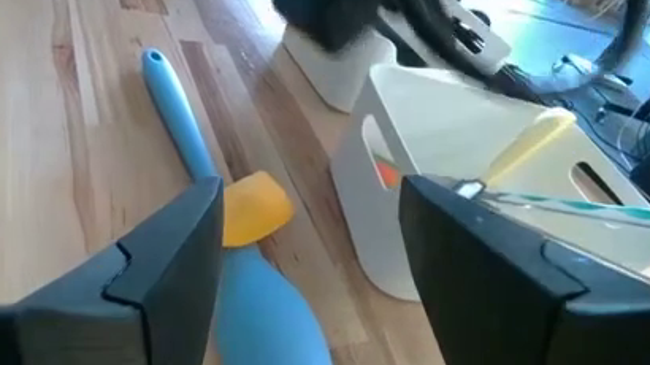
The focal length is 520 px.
<question>200 millimeters forward along the gripper axis — would that still leave it short of the white bin at pixel (428, 122)?</question>
<answer>Yes.</answer>
<question>The white bin at pixel (428, 122) on the left side of the tool?</question>
<answer>No.</answer>
